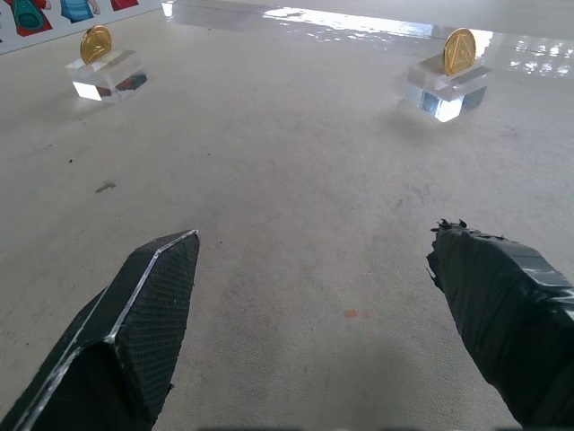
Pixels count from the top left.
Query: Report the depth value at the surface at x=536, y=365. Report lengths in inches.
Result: 2.4
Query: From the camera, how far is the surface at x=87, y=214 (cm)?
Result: 14.5
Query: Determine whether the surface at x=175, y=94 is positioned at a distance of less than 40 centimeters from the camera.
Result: Yes
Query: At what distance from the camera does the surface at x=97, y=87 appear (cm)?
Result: 21.5
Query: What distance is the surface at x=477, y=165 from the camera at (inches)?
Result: 6.5
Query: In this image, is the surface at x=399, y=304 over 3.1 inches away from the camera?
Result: Yes
